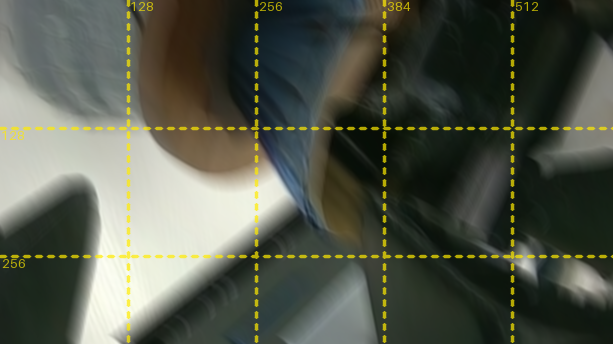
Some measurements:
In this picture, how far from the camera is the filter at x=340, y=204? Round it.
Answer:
0.18 meters.
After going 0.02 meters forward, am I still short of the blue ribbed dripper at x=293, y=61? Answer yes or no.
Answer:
yes
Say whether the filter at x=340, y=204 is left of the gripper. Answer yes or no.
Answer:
no
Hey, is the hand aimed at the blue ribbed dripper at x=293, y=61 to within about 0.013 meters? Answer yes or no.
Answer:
no
